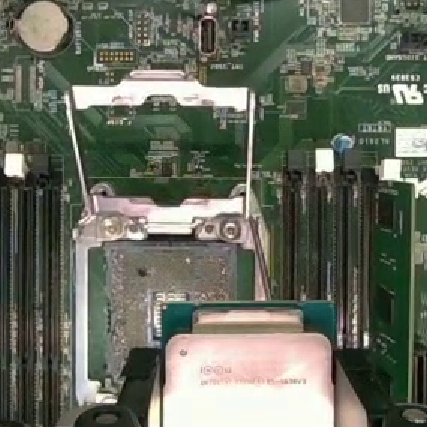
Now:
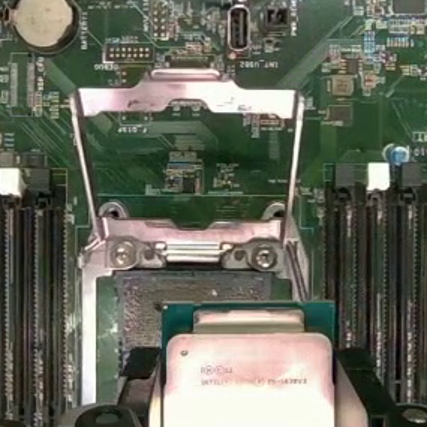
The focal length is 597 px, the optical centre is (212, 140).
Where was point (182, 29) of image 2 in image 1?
[161, 36]
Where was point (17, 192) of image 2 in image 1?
[21, 174]
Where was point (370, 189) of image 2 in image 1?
[318, 171]
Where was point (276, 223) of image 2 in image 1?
[239, 201]
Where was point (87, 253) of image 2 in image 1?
[81, 227]
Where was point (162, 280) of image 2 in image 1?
[144, 250]
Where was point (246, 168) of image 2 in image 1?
[216, 155]
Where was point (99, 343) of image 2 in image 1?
[91, 304]
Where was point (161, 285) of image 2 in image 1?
[143, 254]
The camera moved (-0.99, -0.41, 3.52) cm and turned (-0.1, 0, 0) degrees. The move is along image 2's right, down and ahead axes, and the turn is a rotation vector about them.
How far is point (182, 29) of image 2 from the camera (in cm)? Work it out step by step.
In image 1: (161, 36)
Lens distortion: small
With the camera's turn undone = (161, 36) rotated by (0.1, 0, 0) degrees = (161, 35)
Shift in x = 161 - 182 = -21 px
Pixels from centre = 161 - 212 = -51 px
Depth = (focal length · move right - pixels from centre · move ahead) / shift = (597 · (-0.99) - (-51) · 3.52) / (-21) = (-591.03 - (-179.52)) / (-21) = -411.51 / (-21) = 19.6 cm
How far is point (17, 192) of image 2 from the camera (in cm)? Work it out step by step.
In image 1: (21, 174)
Lens distortion: small
With the camera's turn undone = (21, 174) rotated by (0.1, 0, 0) degrees = (21, 173)
Shift in y = 173 - 192 = -19 px
Pixels from centre = 173 - 140 = 33 px
Depth = (focal length · move down - pixels from centre · move ahead) / shift = (597 · (-0.41) - 33 · 3.52) / (-19) = (-244.77 - 116.16) / (-19) = -360.93 / (-19) = 19.0 cm
